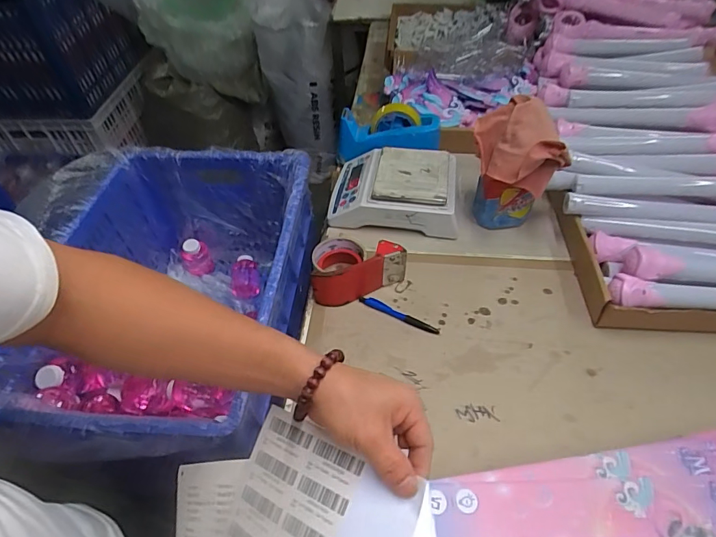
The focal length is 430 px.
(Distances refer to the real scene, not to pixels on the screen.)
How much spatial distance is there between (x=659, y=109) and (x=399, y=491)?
876 millimetres

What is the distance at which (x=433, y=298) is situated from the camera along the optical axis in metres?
0.665

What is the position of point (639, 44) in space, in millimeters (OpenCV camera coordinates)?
(656, -522, 1008)

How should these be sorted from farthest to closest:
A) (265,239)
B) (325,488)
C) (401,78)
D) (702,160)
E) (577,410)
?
(401,78)
(265,239)
(702,160)
(577,410)
(325,488)

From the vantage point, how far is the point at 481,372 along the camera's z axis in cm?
58.3

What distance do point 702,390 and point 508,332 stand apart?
24.5cm

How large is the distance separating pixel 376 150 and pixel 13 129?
1837 mm

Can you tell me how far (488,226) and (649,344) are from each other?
0.299 m

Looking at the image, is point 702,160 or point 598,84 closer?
point 702,160

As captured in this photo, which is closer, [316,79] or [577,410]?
[577,410]

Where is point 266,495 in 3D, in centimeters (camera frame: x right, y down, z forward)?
(-7.6, 18.7, 35.8)

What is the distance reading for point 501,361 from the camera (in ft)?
1.953

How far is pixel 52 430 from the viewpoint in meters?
0.465

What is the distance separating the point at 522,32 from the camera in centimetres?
118.9

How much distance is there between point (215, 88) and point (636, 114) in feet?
5.332

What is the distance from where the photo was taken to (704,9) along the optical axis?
3.528 feet

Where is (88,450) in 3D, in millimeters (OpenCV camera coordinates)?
(-290, 196, 465)

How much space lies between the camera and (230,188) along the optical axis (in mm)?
817

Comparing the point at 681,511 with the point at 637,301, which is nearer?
the point at 681,511

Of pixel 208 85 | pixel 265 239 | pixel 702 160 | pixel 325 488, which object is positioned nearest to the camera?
pixel 325 488

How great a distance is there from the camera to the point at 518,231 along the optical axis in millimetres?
771

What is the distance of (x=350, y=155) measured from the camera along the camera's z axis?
0.891 meters

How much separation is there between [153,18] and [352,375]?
1.960 metres
